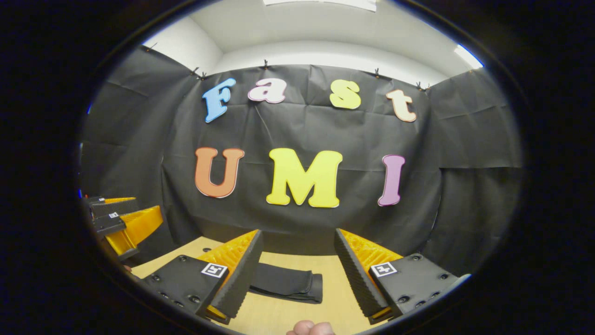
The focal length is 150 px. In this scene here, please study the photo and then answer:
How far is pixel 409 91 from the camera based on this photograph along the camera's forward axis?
62.6 cm

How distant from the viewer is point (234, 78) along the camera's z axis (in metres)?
0.688

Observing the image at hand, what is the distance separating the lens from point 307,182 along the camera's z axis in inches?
26.12

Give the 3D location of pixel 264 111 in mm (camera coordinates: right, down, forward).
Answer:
(-169, -329, 665)

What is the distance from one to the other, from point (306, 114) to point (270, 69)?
42.3 centimetres

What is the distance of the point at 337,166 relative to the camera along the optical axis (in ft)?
2.162

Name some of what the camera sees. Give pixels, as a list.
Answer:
- jeans (287, 283)

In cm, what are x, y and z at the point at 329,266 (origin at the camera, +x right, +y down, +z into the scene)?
(14.8, 52.2, 57.3)

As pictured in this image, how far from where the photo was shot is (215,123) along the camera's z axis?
2.268 ft

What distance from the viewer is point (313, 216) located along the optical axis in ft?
2.178

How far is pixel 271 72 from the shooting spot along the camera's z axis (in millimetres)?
676

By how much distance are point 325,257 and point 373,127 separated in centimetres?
80.0

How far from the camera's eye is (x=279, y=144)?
668mm

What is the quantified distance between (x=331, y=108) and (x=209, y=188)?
0.780 meters

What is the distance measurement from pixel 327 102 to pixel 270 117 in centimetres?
29.2
